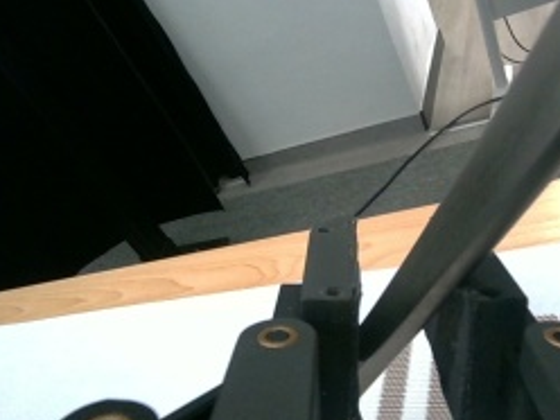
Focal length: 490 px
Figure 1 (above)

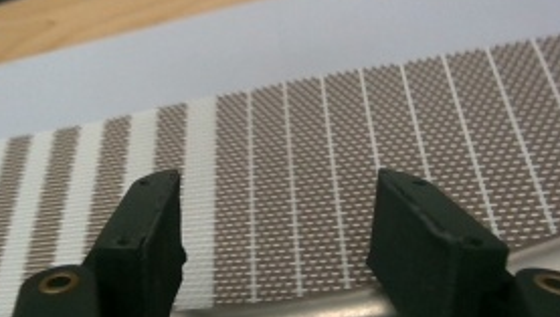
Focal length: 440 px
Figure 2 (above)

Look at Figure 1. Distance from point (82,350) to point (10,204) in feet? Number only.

4.0

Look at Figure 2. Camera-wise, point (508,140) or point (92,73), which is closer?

point (508,140)

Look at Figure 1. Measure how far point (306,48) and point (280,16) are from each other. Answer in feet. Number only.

0.4

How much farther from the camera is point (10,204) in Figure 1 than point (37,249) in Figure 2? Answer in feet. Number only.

4.3

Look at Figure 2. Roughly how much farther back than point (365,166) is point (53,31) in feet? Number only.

0.3

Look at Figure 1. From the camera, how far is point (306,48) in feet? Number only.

5.6

